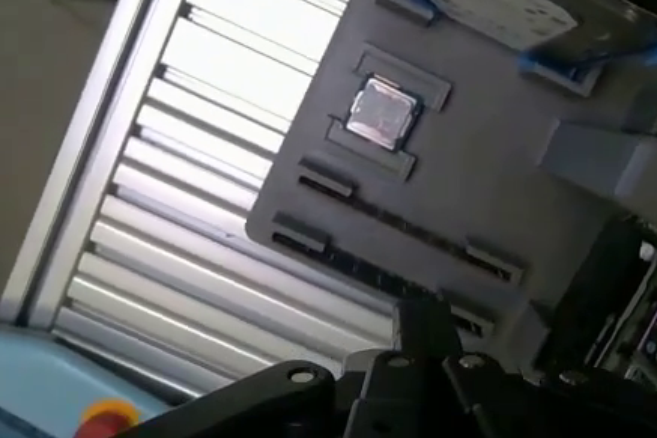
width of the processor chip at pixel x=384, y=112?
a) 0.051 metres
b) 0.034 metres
b) 0.034 metres
